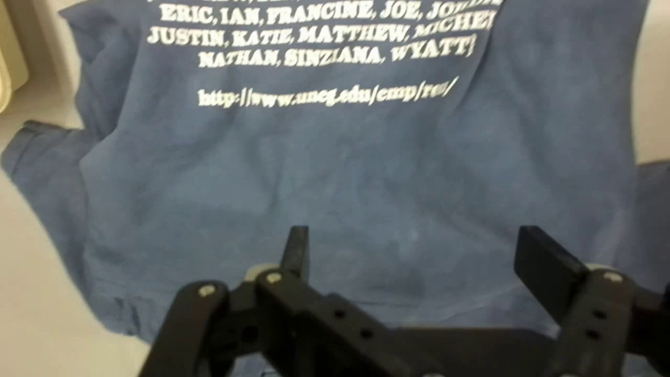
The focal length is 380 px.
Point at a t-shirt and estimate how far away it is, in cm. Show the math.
Location: (408, 124)
Endpoints: (6, 170), (635, 170)
Span in the image = 635 - 6 = 629 px
True span ~ 53.2 cm
Depth = focal length * true span / span in the image = 380 * 53.2 / 629 = 32.1 cm
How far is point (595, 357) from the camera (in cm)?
7.5
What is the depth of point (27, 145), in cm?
34.8
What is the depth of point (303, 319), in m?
0.092
